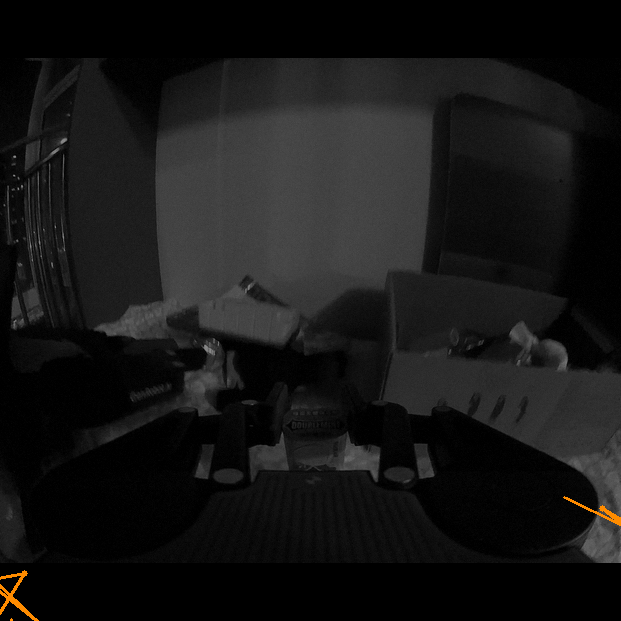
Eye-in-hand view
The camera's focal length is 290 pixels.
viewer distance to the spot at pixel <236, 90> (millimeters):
324
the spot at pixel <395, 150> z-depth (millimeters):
320
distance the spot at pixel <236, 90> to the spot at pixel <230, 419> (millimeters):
478
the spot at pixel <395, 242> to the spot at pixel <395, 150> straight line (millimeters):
131
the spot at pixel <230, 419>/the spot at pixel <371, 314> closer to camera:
spot at pixel <230, 419>
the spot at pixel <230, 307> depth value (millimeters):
319
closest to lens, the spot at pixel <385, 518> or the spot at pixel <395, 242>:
spot at pixel <385, 518>
